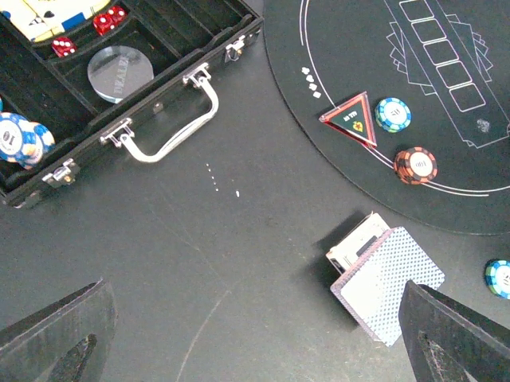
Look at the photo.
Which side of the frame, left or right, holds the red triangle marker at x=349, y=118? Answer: right
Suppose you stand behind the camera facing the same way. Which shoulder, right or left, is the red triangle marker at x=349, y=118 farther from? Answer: left
